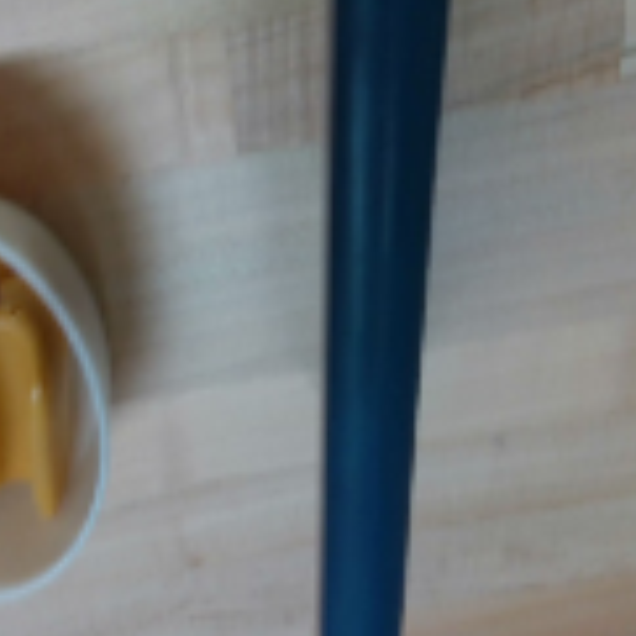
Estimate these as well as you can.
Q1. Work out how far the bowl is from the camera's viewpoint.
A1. 24.5 cm

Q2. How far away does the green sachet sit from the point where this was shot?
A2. Can't see any green sachet

